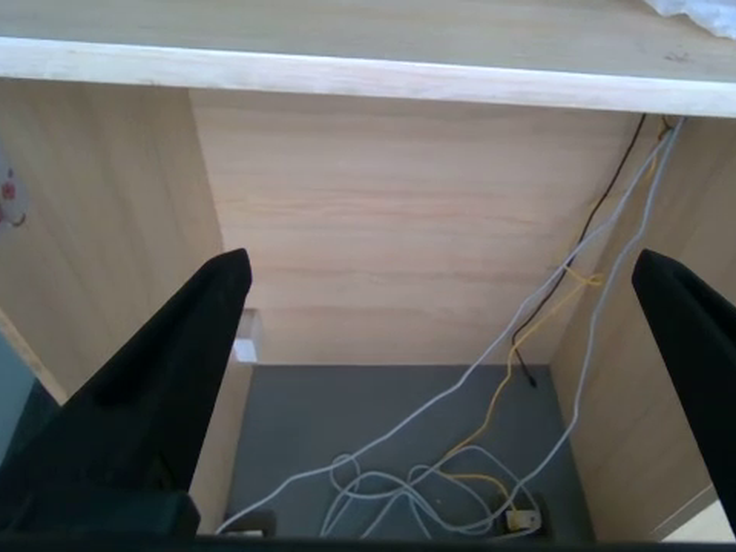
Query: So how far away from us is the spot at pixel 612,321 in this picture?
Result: 93.1 centimetres
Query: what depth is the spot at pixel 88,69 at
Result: 25.6 centimetres
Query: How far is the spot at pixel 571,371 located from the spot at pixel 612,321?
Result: 21.6 centimetres
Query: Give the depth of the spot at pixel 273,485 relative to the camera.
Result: 104.3 centimetres
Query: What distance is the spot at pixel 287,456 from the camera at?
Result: 107.8 centimetres
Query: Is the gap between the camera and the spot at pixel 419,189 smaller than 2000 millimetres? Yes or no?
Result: Yes
